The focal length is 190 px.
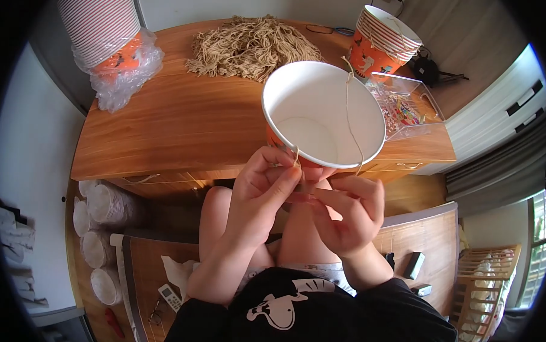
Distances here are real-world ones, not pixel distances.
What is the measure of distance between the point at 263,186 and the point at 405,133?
411mm

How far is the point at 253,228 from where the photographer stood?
0.191 m

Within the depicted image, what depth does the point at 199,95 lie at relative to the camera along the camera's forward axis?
349 millimetres

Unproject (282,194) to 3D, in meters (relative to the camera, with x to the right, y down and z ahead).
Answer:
(0.010, 0.024, 0.187)

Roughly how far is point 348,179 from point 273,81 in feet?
0.471

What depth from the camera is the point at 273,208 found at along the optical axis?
0.188m

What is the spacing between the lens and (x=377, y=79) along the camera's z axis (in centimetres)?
38.7

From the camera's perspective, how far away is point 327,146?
1.119 ft

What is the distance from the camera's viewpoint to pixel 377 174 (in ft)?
2.083

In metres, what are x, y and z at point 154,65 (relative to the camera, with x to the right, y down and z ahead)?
(-0.304, -0.273, 0.347)

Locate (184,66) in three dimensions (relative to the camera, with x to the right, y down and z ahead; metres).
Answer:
(-0.225, -0.265, 0.377)

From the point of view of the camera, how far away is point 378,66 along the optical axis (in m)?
0.348

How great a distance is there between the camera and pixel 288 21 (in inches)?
18.58

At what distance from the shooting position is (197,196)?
22.83 inches

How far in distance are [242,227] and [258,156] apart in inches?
3.12

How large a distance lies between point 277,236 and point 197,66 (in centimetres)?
54.3

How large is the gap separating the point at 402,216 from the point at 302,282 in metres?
0.647

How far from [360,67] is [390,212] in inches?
50.86
